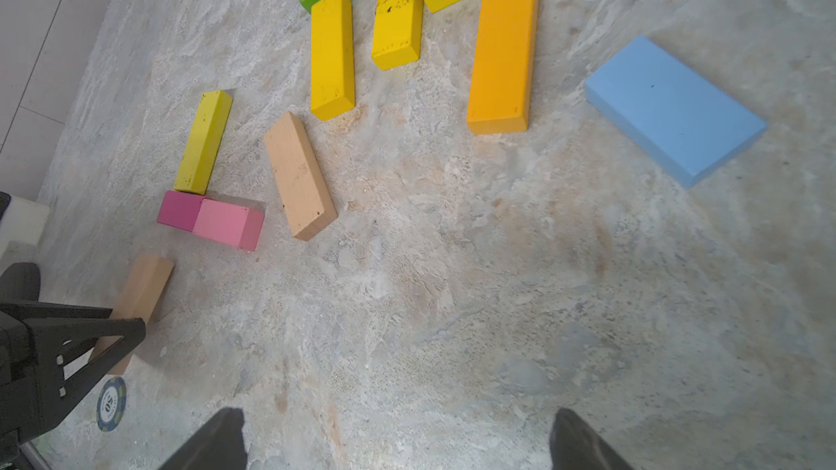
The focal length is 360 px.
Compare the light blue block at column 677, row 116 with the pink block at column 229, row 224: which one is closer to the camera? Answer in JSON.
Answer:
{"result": "light blue block"}
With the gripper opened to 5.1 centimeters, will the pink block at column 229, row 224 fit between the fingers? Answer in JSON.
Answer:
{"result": true}
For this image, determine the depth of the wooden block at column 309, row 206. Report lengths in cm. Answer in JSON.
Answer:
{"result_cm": 23.9}
